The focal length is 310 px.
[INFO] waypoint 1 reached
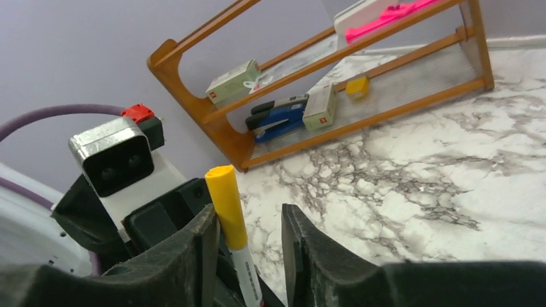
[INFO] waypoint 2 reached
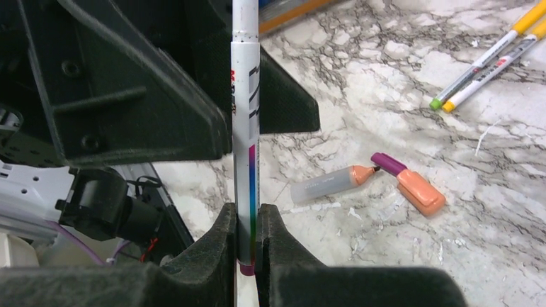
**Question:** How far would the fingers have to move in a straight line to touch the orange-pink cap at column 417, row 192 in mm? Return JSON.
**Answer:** {"value_mm": 193}

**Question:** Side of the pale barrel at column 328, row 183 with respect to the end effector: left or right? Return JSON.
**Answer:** {"value": "right"}

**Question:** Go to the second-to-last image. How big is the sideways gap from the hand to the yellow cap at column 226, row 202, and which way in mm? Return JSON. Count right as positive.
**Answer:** {"right_mm": -10}

